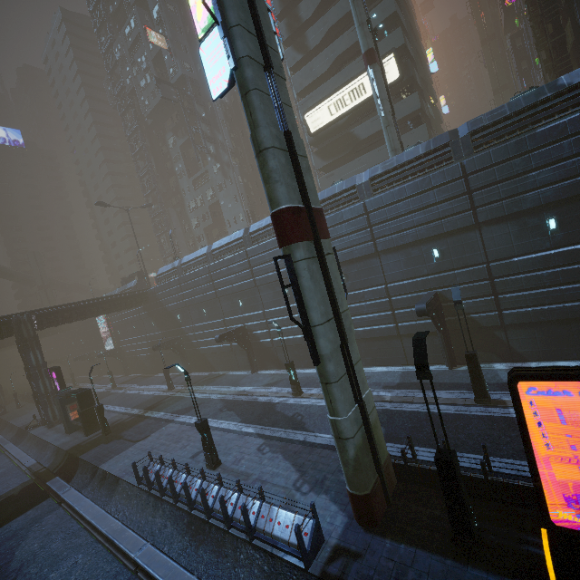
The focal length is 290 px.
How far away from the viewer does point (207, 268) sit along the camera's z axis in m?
31.0

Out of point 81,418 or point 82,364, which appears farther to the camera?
point 82,364

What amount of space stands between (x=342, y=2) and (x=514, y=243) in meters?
30.2

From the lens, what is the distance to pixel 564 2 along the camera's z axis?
22.4 m

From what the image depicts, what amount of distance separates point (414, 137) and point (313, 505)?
30.3m

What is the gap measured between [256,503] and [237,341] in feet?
60.6

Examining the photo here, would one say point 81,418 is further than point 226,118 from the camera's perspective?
No

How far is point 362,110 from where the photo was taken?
30.4 metres

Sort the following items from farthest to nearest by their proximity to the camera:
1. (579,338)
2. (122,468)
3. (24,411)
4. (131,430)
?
1. (24,411)
2. (131,430)
3. (122,468)
4. (579,338)

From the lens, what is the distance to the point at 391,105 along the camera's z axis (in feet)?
69.3

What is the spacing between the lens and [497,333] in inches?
672

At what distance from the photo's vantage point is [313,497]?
10898mm

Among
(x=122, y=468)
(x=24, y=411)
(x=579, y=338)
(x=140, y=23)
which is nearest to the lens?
(x=579, y=338)

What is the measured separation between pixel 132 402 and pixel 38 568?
1889 cm

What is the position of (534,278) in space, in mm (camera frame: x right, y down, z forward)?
(12995, -603, 15430)

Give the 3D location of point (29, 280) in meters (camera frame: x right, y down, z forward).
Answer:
(-60.36, -2.20, 67.19)

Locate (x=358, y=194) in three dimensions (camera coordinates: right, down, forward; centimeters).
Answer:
(483, -675, 2048)

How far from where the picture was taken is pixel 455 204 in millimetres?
16844

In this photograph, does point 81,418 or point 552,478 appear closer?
point 552,478

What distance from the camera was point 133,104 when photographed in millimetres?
53375

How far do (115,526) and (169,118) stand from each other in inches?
2286

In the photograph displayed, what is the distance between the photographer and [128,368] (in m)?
47.6

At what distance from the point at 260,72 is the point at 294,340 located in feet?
67.0
